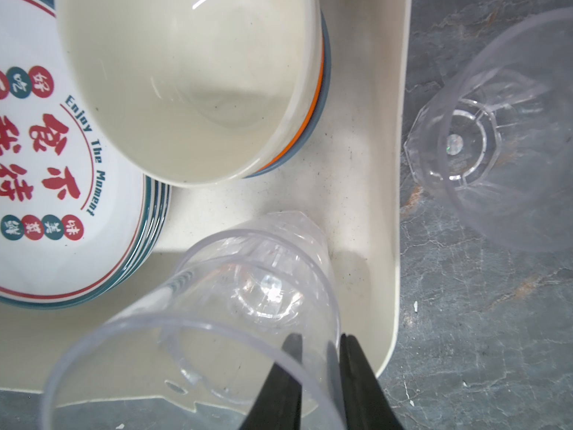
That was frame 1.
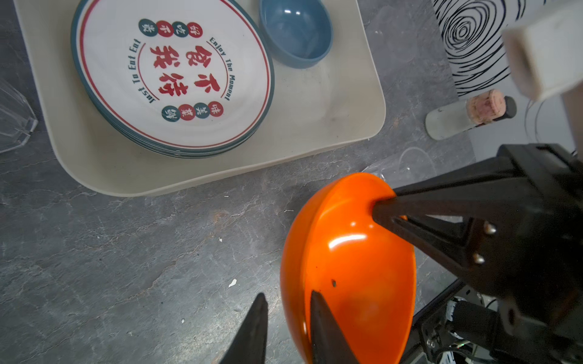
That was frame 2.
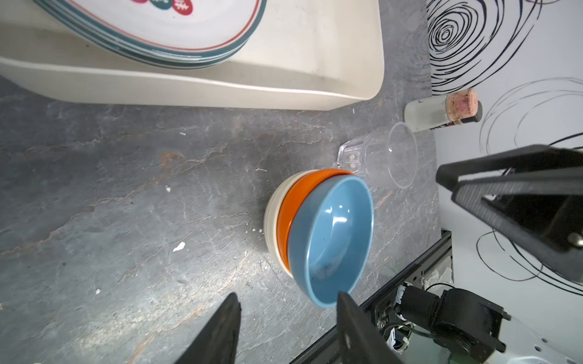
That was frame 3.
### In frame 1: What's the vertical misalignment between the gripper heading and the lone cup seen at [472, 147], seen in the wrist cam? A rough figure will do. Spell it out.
up by four centimetres

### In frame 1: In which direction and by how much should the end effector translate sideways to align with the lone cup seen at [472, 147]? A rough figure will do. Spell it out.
right by eleven centimetres

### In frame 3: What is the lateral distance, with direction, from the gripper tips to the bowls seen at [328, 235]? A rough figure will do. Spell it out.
right by five centimetres

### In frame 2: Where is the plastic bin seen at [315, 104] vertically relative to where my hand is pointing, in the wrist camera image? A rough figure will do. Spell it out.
up by five centimetres

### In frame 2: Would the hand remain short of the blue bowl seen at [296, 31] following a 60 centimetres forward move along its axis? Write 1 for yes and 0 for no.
0

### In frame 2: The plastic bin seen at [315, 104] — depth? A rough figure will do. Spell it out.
thirty-four centimetres

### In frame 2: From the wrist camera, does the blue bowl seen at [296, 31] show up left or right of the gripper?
right

